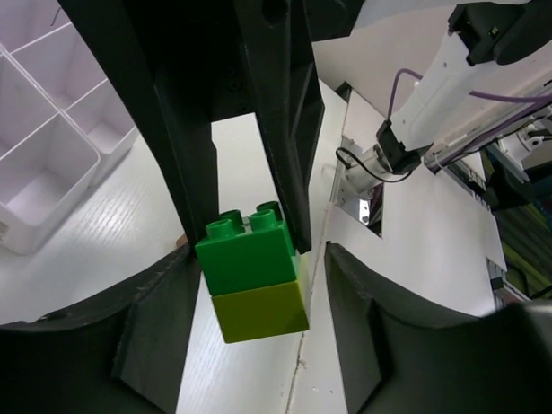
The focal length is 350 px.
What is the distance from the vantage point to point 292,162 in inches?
4.76

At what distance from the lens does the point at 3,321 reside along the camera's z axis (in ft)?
0.956

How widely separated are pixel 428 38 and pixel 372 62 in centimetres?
12.6

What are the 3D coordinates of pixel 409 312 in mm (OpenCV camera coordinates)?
(29, 23, 75)

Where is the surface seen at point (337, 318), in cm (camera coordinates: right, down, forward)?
(2.1, 3.9, 12.2)

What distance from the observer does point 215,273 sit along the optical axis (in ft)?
0.393

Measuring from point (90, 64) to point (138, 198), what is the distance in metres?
0.153

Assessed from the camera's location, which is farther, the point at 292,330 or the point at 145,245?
the point at 145,245

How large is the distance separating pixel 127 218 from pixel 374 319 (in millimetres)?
370

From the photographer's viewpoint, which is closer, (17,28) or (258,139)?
(17,28)

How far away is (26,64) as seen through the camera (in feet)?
1.033

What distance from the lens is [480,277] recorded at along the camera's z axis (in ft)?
2.707

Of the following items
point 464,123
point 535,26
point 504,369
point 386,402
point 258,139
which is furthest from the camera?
point 464,123

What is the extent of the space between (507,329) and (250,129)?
0.575 m

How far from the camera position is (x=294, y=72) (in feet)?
0.482

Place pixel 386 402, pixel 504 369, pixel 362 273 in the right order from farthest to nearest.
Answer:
pixel 362 273, pixel 386 402, pixel 504 369

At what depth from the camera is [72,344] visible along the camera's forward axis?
0.187 feet

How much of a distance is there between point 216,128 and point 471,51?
0.352 metres

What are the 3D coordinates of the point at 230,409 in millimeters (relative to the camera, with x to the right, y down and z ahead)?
(-48, 211, 364)

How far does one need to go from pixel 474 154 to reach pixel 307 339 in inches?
42.45

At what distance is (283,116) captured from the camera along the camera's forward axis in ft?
0.381

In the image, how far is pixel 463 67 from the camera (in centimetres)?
41.0

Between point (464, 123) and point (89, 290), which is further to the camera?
point (464, 123)
